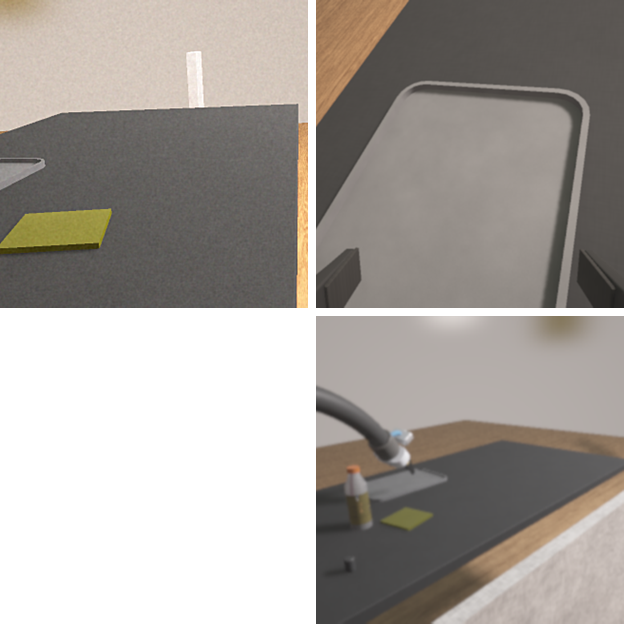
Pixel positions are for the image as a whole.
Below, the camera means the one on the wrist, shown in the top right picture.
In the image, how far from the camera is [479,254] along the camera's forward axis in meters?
0.167

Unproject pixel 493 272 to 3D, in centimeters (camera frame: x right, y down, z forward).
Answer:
(1.5, 7.7, 15.9)

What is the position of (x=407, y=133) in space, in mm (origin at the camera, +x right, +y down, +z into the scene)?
(-63, -20, 242)

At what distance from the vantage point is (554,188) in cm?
18.0

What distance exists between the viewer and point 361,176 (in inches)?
8.87

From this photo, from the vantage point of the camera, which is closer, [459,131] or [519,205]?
[519,205]

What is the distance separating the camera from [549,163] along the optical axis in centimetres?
19.1

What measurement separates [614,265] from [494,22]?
0.976 ft

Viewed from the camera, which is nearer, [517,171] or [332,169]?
[517,171]

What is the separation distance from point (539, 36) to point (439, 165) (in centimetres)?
19.2

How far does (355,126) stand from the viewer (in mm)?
269

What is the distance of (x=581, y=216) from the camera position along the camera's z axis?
16.9 centimetres

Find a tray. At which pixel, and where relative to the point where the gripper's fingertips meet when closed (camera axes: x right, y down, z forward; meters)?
(460, 201), offset (-0.007, -0.008, 0.092)

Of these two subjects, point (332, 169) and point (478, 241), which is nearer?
point (478, 241)

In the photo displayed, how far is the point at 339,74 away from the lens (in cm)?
159.7

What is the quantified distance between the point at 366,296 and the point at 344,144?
15.5 centimetres

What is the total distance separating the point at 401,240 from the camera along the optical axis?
184 mm

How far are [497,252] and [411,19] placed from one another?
359 mm
